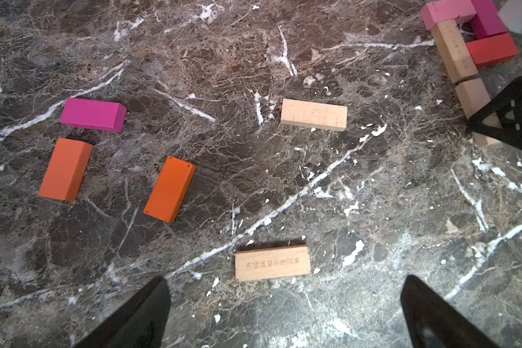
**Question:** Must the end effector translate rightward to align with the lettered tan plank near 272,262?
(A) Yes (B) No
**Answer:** B

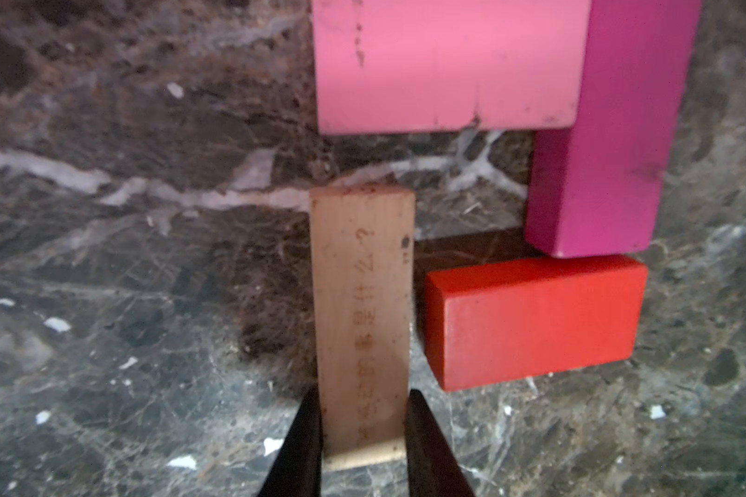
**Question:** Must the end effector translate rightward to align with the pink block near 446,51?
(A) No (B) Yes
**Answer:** B

